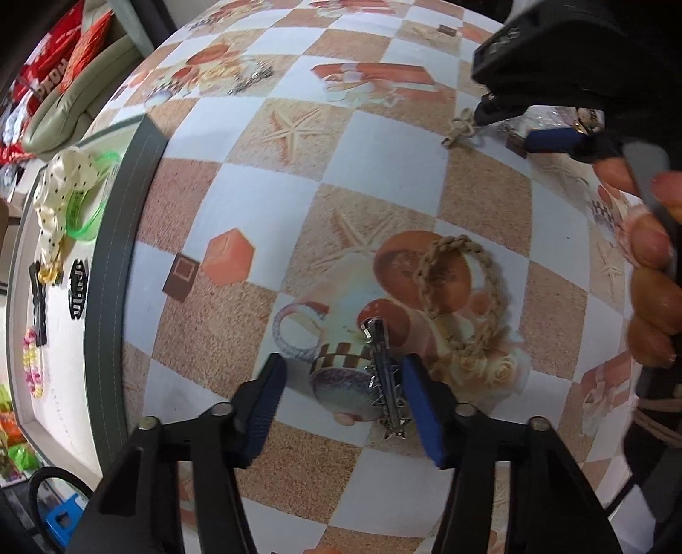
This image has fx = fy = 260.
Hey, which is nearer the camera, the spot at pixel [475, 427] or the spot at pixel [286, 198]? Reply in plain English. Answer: In the depth comparison of the spot at pixel [475, 427] and the spot at pixel [286, 198], the closer one is the spot at pixel [475, 427].
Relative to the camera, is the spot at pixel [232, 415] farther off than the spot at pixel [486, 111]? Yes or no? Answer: No.
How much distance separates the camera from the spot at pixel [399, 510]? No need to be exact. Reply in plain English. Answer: The estimated depth of the spot at pixel [399, 510] from the camera is 11 centimetres.
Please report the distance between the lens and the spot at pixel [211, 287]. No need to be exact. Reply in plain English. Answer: The spot at pixel [211, 287] is at a depth of 13 centimetres.
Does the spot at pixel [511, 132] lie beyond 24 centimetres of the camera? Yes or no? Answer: No.
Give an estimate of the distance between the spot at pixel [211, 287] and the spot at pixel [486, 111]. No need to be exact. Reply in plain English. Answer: Taking depth into account, the spot at pixel [211, 287] and the spot at pixel [486, 111] are 20 centimetres apart.
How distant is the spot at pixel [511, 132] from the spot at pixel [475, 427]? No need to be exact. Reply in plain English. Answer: The 3D distance between the spot at pixel [475, 427] and the spot at pixel [511, 132] comes to 20 centimetres.
